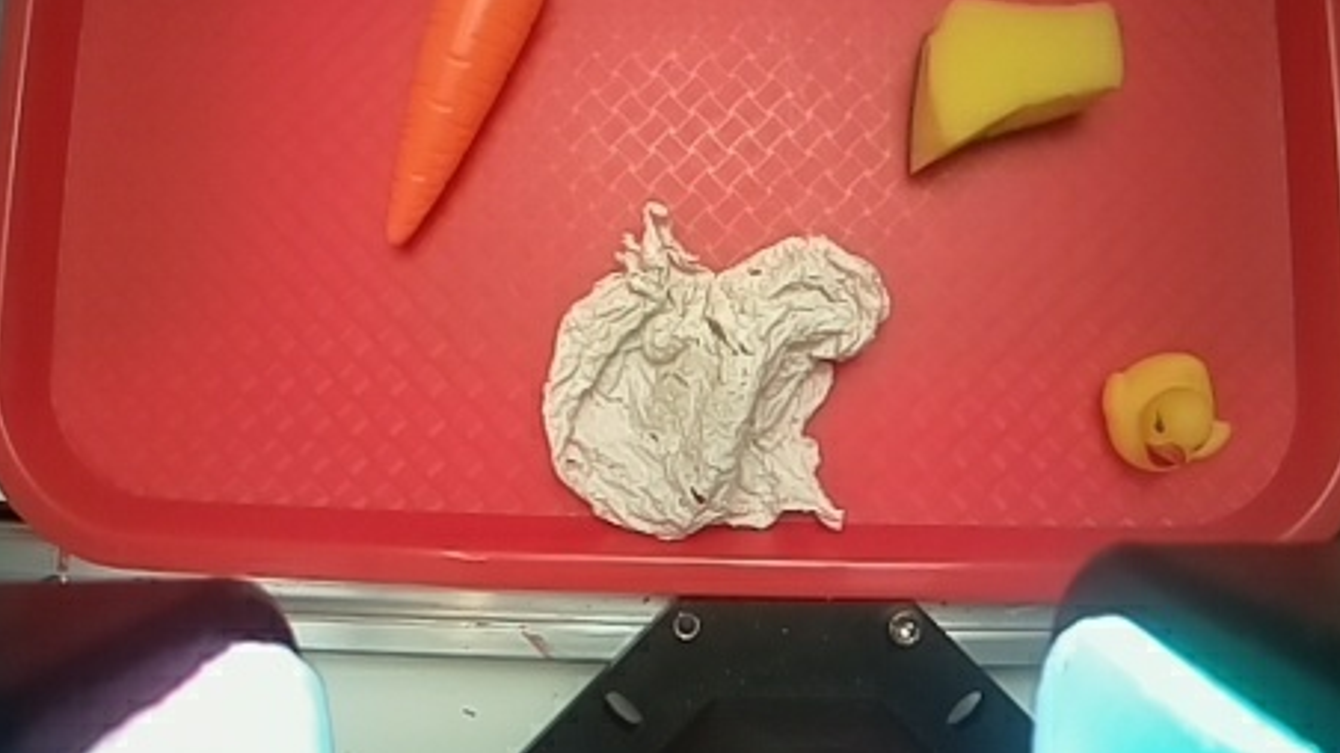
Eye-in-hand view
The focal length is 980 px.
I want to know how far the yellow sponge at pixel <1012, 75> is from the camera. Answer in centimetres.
27.6 cm
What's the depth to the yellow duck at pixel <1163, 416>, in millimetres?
268 mm
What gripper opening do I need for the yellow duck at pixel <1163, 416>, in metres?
0.029 m
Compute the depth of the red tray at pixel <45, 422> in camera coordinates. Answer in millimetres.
298 mm
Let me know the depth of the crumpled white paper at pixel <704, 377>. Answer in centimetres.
27.6 cm
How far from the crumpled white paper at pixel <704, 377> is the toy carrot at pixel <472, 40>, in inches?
4.8 in
